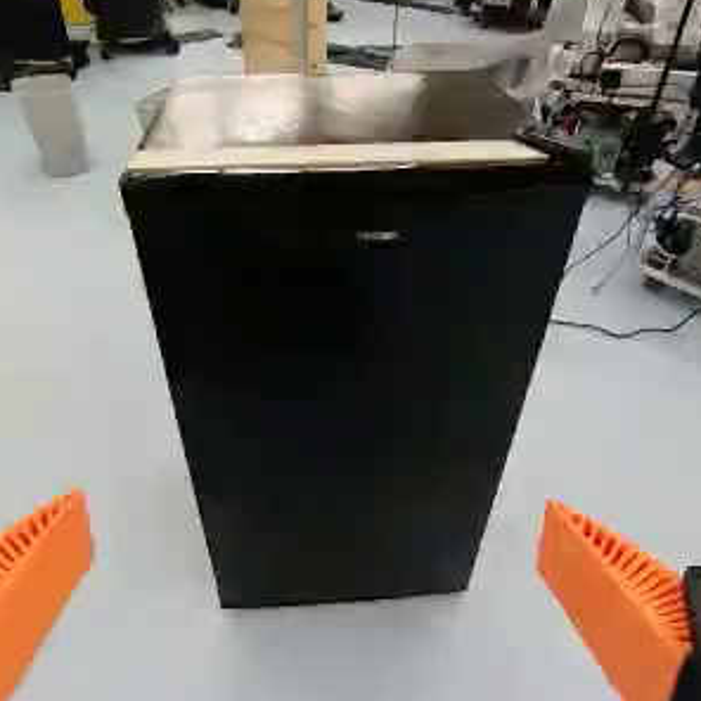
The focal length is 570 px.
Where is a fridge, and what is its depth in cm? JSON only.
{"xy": [358, 365], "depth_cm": 68.7}
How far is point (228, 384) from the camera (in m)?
0.695
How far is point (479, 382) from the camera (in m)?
0.718
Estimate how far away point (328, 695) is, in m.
0.925
